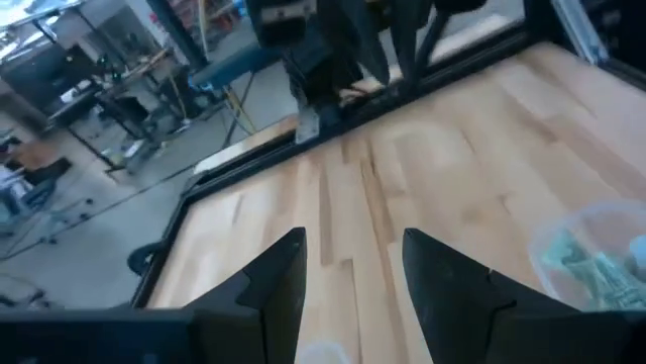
(1) Can you tell how far pixel 402,127 is from the camera (inches)? Leave out the unit.
Solution: 20.7
(2) Which one is closer up, pixel 295,264 or pixel 333,178?
Solution: pixel 295,264
(3) How far is pixel 333,178 from pixel 249,203 (inches)? Leave out the unit.
Solution: 6.7
(4) Taking 8 inches as the threshold, is pixel 601,80 beyond it from the camera? Return a boolean.
Solution: true
(5) what is distance between pixel 6,209 and pixel 427,273
Give it in inches. Leave out the unit.
Solution: 211.7
